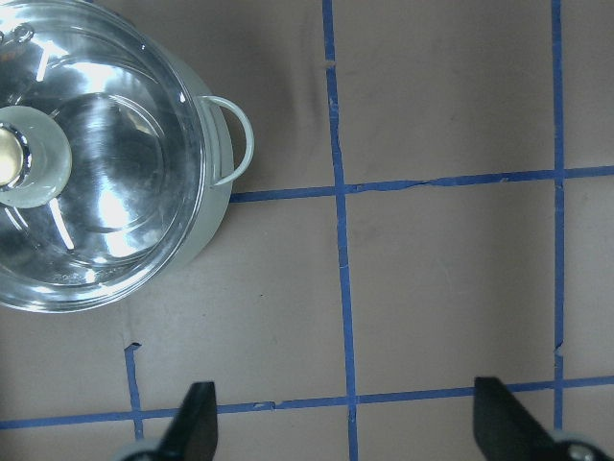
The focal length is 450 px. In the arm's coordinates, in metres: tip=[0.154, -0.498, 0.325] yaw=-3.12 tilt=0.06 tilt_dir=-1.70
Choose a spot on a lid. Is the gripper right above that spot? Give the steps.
Lid: at (80, 249)
Where the gripper would land: (318, 267)
Offset right in the picture: about -0.229 m
Offset up in the picture: about 0.030 m
Picture right, in the arm's axes = (cos(yaw), sin(yaw)) = (cos(-3.12), sin(-3.12)) = (-1.000, -0.022)
Picture up, in the arm's axes = (-sin(yaw), cos(yaw)) = (0.022, -1.000)
Move = offset right * picture right + offset up * picture up = -0.229 * (-1.000, -0.022) + 0.030 * (0.022, -1.000) = (0.230, -0.025) m
New position = tip + move = (0.154, -0.498) + (0.230, -0.025) = (0.384, -0.523) m
Distance to move = sqrt(0.230^2 + (-0.025)^2) = 0.231 m
Lined up (within 0.02 m)? 0.231 >= 0.02, so no
